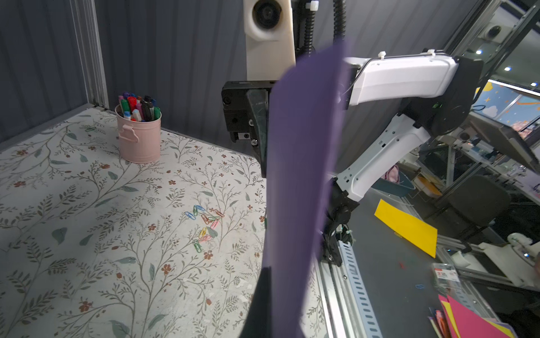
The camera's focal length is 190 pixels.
(1) Checking: how far is pixel (324, 260) from my camera right now? In inches, please. Leave out the unit.
Solution: 18.7
(2) how much deeper in the frame is pixel (365, 252) than pixel (409, 147)
In inches, please. Leave out the unit.
Solution: 5.9
(3) How far off is pixel (116, 62) from whoever took this picture? In inches, please. Leave out the unit.
Solution: 23.0
(4) I'd like the distance from the camera to pixel (71, 288). In inches, please. Leave out the unit.
Solution: 11.0
(5) Is pixel (229, 191) or is pixel (80, 279) the farther one from the camera?
Solution: pixel (229, 191)
(6) Length of the straight line joining pixel (116, 62) and pixel (324, 260)? In inches, please. Leave out the unit.
Solution: 32.0
